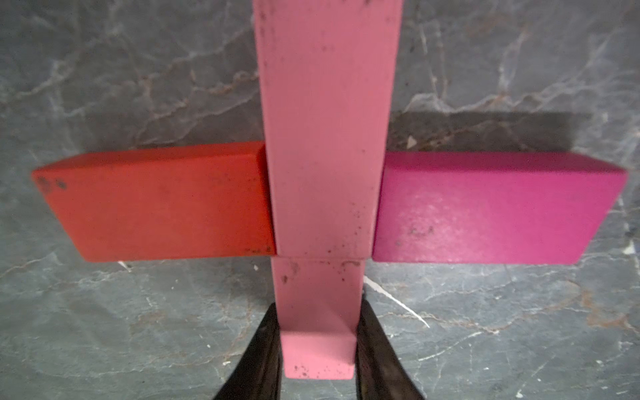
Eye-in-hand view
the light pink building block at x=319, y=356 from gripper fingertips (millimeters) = 14
